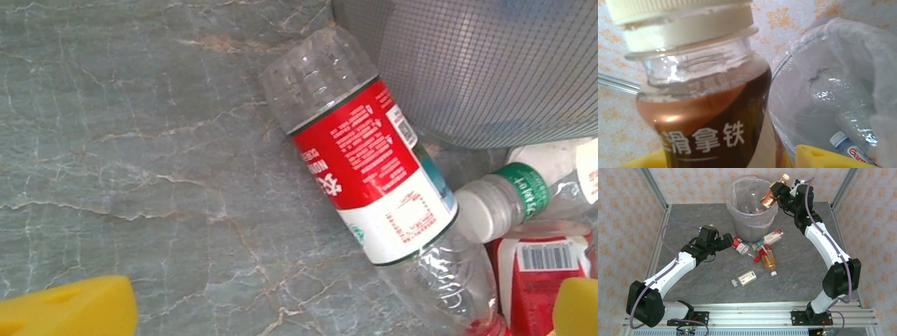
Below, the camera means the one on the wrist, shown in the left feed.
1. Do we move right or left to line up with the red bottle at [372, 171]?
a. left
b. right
b.
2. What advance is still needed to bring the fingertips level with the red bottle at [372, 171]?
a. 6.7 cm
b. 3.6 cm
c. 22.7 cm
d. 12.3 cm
d.
